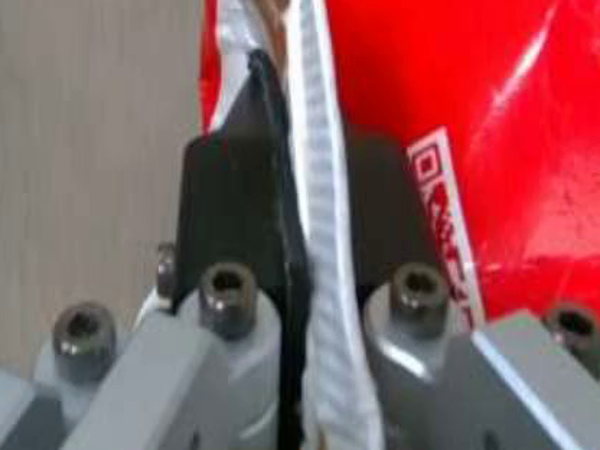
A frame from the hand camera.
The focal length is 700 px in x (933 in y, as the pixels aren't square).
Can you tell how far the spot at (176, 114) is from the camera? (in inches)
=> ~12.4 in.
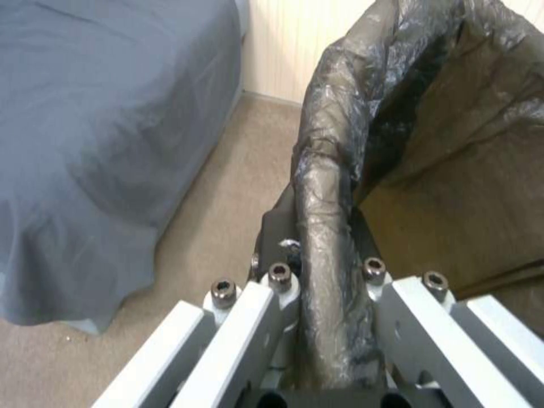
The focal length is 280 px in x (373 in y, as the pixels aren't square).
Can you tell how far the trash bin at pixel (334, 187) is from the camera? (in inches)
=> ~4.2 in.
